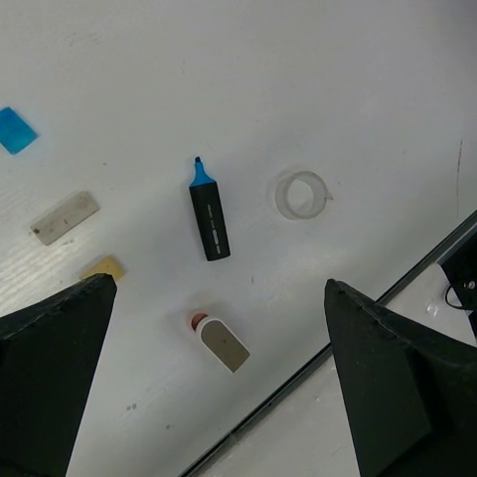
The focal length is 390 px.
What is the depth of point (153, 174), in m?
0.37
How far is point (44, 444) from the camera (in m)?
0.10
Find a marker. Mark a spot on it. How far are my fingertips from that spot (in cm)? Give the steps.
Where the fingertips would meet: pixel (216, 285), depth ≈ 14.9 cm
Marker: pixel (205, 193), depth ≈ 36.7 cm
Forward = object depth − fingertip depth = 36.7 − 14.9 = 21.8 cm
Right of the fingertips ≈ -2.0 cm
Down from the fingertips ≈ -6.2 cm
Straight-line distance = √(forward² + right² + down²) = √(21.8² + (-2.0)² + (-6.2)²) = 22.8 cm
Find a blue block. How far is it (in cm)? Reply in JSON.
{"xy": [6, 124], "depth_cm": 32.4}
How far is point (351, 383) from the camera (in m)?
0.12
